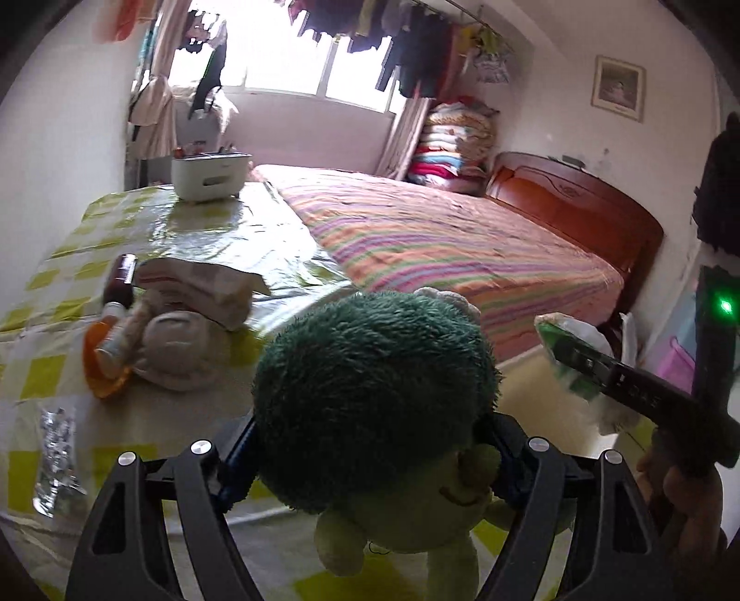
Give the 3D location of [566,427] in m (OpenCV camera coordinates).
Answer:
(0.281, 0.163, 0.311)

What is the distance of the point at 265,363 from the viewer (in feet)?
0.271

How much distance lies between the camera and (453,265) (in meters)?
0.503

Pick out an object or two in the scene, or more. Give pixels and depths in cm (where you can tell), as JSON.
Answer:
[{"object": "window", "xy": [287, 46]}, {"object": "tabletop", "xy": [194, 230], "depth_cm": 43.1}]

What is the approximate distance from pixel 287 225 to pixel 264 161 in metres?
2.268

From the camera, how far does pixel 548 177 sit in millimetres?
1833

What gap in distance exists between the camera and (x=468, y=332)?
8.3 cm

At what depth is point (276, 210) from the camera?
1.953 ft

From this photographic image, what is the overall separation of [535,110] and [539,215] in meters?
1.083

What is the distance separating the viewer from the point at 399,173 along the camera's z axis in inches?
103.64

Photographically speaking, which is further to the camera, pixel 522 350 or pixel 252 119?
pixel 252 119

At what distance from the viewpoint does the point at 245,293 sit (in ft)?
0.711

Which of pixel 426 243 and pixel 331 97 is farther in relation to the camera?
pixel 331 97

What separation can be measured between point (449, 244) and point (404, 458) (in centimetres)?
59.1

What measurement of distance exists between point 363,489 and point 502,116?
3.145m

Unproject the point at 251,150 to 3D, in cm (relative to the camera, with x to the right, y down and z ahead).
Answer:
(-107.2, -148.6, 211.0)

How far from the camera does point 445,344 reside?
0.076 meters

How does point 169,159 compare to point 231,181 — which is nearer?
point 231,181
